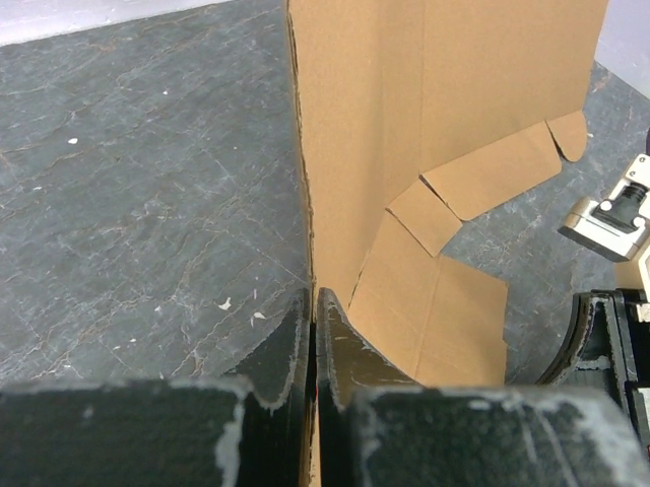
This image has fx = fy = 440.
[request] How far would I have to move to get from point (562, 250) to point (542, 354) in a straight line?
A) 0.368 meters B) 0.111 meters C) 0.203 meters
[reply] B
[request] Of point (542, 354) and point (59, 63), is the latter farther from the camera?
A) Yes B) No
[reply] A
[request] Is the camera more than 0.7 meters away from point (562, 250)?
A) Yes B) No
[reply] B
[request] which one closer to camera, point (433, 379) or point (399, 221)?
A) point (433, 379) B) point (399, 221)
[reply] A
